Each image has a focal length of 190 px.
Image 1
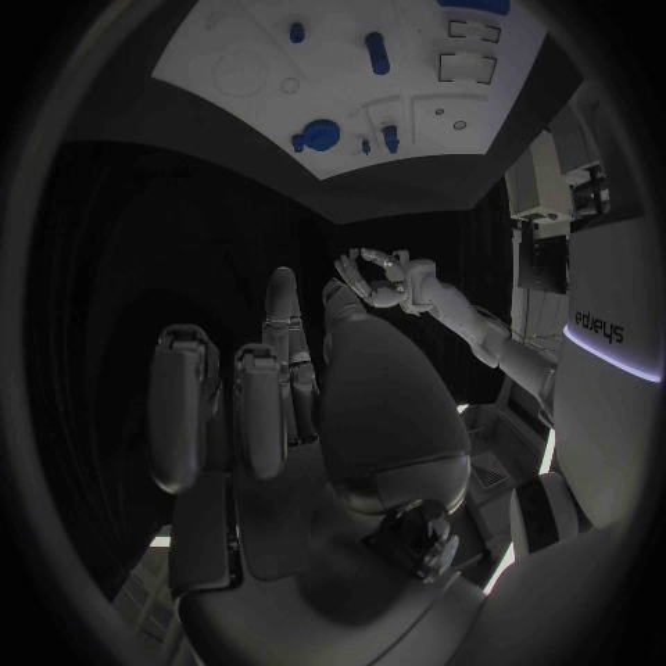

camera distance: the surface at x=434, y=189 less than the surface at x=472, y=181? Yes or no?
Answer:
No
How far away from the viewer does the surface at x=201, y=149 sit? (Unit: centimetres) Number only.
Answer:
21.0
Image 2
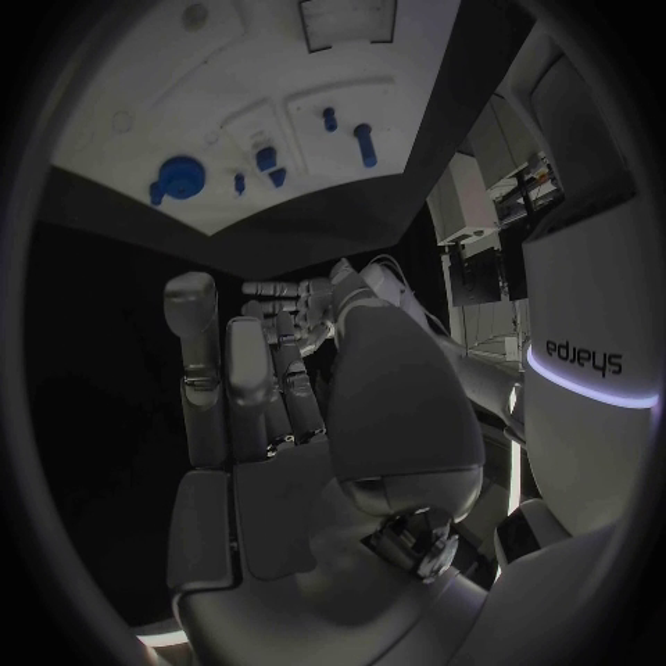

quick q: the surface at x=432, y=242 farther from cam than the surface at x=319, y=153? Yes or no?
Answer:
Yes
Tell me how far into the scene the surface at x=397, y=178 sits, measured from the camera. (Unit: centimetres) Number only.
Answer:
28.8
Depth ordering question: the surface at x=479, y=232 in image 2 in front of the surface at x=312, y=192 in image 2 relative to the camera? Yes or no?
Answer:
No
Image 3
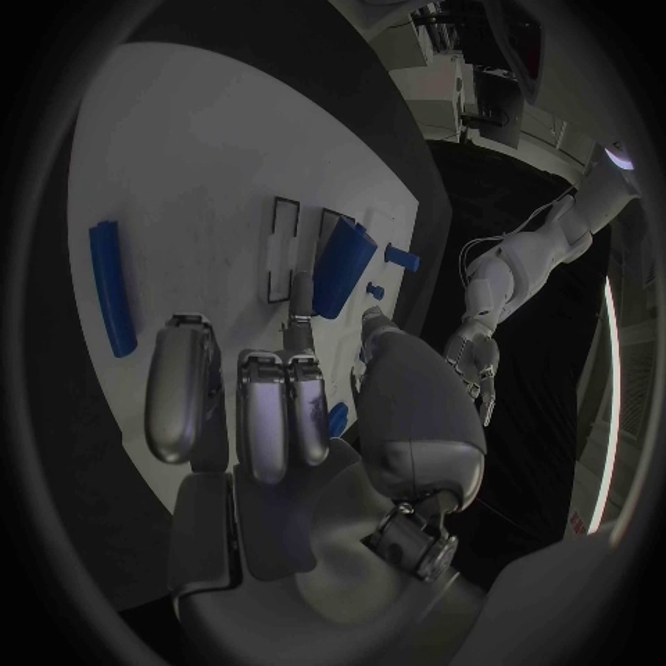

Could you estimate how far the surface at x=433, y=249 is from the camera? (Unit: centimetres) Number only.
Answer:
45.1
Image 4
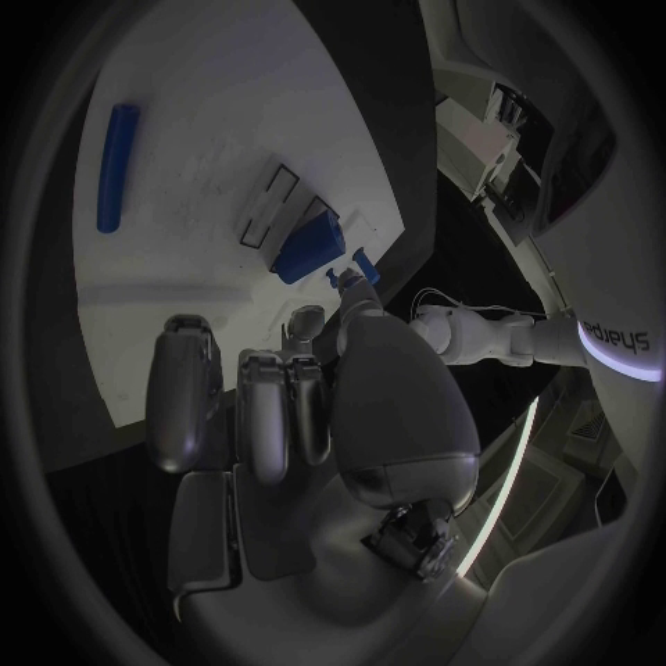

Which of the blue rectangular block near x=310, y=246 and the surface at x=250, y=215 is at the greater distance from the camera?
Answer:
blue rectangular block near x=310, y=246
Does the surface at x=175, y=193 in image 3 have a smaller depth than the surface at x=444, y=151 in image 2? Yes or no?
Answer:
Yes
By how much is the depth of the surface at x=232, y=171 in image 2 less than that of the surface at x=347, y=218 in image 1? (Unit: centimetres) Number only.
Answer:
55.0
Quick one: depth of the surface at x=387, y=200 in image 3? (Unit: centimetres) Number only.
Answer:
20.3
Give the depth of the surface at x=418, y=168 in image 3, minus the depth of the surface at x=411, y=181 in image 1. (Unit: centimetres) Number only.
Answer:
-17.3
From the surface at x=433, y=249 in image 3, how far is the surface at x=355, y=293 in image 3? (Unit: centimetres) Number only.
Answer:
38.4
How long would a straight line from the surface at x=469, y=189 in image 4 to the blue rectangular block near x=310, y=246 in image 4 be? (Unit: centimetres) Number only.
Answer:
160.5
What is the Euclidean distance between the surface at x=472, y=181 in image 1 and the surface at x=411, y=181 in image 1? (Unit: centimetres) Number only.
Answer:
18.2
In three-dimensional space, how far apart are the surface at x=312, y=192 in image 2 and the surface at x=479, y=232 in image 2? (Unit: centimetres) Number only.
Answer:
159.4
